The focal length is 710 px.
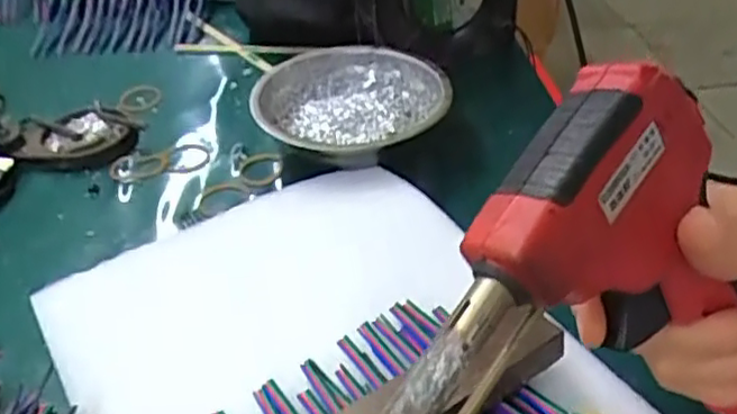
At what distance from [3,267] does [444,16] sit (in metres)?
0.336

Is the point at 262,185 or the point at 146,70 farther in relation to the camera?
the point at 146,70

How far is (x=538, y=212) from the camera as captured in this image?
0.201 meters

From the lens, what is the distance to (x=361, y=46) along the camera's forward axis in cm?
51.2

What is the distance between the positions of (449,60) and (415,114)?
0.101 meters

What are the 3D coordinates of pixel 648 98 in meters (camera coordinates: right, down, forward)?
(0.085, -0.033, 0.215)

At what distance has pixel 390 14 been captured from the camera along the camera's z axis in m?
0.490

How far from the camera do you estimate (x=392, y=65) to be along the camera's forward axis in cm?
50.0

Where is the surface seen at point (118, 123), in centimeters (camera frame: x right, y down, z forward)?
(-18.4, -6.2, 52.5)

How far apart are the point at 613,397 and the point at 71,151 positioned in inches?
15.41

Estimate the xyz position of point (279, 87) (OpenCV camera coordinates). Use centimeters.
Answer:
(-6.1, -8.1, 48.3)

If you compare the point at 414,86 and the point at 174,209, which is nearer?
the point at 174,209

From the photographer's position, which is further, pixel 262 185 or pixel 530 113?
pixel 530 113

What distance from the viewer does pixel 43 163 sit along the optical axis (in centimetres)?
50.2

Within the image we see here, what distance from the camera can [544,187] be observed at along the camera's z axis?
0.675 ft

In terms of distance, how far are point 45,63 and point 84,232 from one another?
0.306m

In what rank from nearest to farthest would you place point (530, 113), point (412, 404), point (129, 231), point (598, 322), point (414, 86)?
point (412, 404) < point (598, 322) < point (129, 231) < point (414, 86) < point (530, 113)

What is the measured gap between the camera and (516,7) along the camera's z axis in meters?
0.536

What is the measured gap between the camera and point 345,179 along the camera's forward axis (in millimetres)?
433

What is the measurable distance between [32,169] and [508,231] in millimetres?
408

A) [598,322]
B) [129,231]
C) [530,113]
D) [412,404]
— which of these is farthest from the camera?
[530,113]

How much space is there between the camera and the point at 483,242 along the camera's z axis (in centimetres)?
20.4
